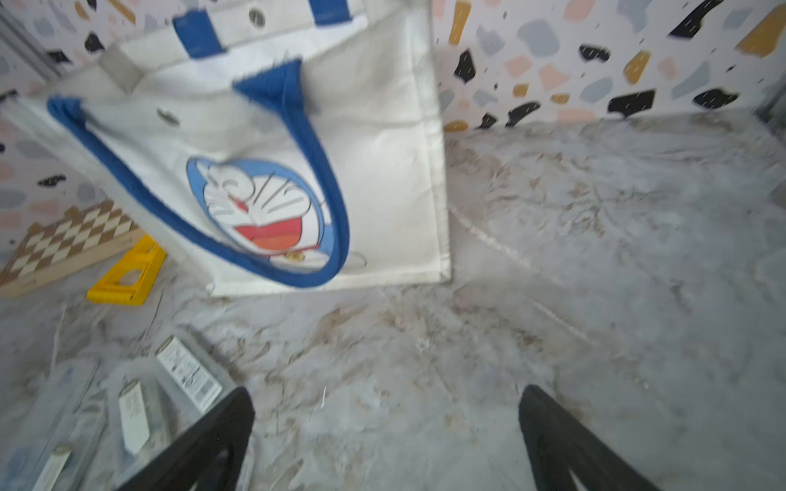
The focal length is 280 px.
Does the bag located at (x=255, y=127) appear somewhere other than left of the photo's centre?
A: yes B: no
B
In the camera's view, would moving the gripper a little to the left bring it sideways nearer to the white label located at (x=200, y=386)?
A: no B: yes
B
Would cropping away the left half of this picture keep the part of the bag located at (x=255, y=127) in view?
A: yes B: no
B
